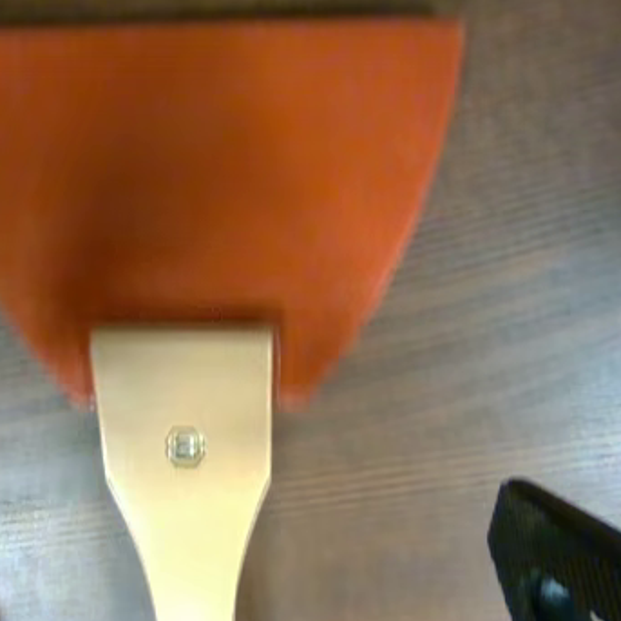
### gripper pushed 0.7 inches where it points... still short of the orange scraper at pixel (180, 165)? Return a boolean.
true

